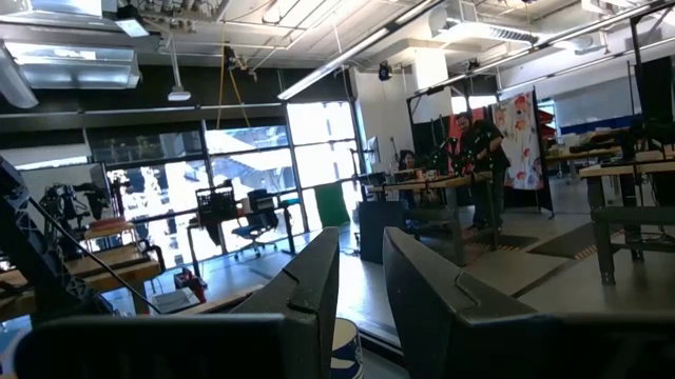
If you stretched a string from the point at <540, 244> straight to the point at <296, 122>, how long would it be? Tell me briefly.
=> I'd say 2.94 metres.
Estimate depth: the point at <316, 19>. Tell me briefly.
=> Close to 3.14 metres.
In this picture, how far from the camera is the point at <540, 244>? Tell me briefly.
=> About 2.59 metres.
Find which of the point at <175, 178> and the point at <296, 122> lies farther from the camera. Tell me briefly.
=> I'd go with the point at <296, 122>.
